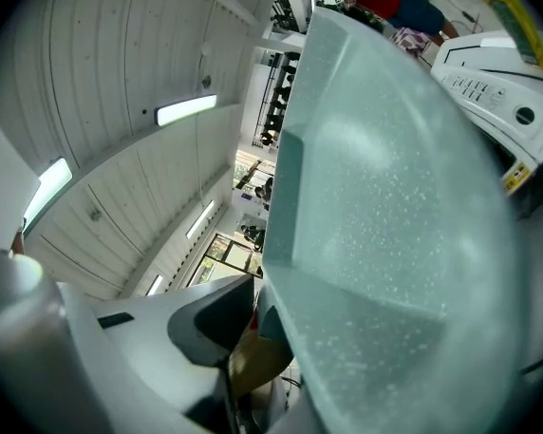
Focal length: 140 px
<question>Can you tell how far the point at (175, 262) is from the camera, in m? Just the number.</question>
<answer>3.37</answer>
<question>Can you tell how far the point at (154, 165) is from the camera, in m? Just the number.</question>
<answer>1.72</answer>
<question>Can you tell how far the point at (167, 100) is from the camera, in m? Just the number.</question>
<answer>1.34</answer>
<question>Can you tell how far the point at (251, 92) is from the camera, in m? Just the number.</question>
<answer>5.59</answer>
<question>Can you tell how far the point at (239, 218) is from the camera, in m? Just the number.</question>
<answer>5.23</answer>
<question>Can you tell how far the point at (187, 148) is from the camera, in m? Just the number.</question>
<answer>2.27</answer>
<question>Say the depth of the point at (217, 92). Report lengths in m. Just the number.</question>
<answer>2.16</answer>
